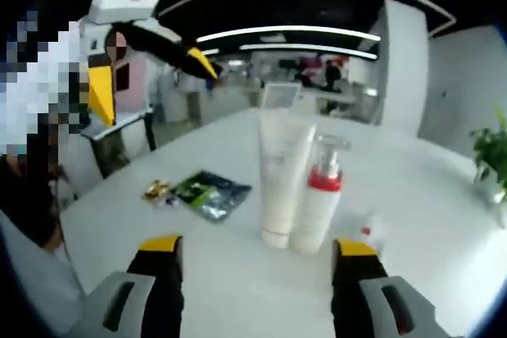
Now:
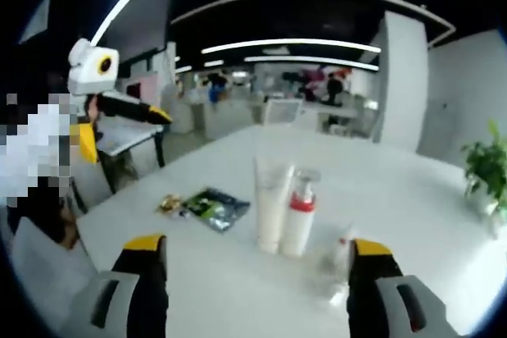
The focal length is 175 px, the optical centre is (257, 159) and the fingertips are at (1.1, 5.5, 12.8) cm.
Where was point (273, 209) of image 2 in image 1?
[285, 190]
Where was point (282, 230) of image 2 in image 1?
[295, 217]
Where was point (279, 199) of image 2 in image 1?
[294, 176]
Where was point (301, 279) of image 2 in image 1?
[318, 280]
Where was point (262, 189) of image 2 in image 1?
[270, 160]
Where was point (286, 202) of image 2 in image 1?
[303, 178]
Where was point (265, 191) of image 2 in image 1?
[275, 164]
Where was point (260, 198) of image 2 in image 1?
[268, 175]
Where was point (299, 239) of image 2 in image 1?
[318, 228]
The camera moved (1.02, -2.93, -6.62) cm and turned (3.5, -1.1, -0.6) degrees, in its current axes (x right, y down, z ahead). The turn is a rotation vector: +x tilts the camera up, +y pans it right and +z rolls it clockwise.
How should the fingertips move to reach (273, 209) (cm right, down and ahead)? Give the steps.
In image 1: (285, 190)
Lens distortion: small
Without the rotation = (285, 190) rotated by (-3.5, 1.1, 0.6) degrees = (288, 202)
Disparity in x = 288 − 273 = 15 px
Pixels from centre = 288 − 257 = 31 px
Depth = (focal length × move right − pixels from centre × move ahead) / disparity = (175 × 1.02 − 31 × (-6.62)) / 15 = (178.5 − (-205.22)) / 15 = 383.72 / 15 = 25.6 cm
Right of the camera ≈ 2.5 cm
Down from the camera ≈ 7.6 cm
From the fingertips = (right, down, depth) − fingertips = (2.5, 7.6, 25.6) − (1.1, 5.5, 12.8) = (1.4, 2.1, 12.8) cm
Would the fingertips close on that exact spot? no
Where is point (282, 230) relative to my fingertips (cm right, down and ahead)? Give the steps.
In image 1: (295, 217)
Lens distortion: small
Without the rotation = (295, 217) rotated by (-3.5, 1.1, 0.6) degrees = (299, 230)
Disparity in x = 299 − 282 = 17 px
Pixels from centre = 299 − 257 = 42 px
Depth = (focal length × move right − pixels from centre × move ahead) / disparity = (175 × 1.02 − 42 × (-6.62)) / 17 = (178.5 − (-278.04)) / 17 = 456.54 / 17 = 26.9 cm
Right of the camera ≈ 4.0 cm
Down from the camera ≈ 11.6 cm
From the fingertips = (right, down, depth) − fingertips = (4.0, 11.6, 26.9) − (1.1, 5.5, 12.8) = (2.9, 6.1, 14.1) cm
Would the fingertips close on that exact spot? no
